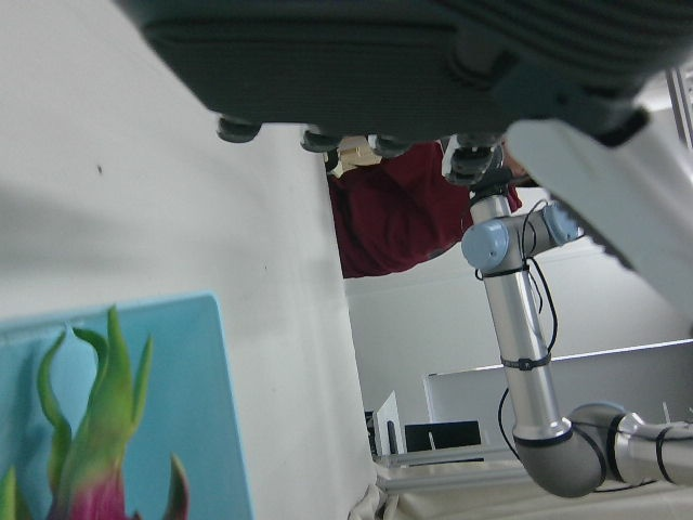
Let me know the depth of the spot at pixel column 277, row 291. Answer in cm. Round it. 84
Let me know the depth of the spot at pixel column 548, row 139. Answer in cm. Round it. 14
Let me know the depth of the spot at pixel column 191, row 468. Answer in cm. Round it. 37
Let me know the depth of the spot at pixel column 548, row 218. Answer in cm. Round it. 83
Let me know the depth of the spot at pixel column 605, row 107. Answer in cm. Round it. 9
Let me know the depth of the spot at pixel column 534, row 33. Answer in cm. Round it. 8
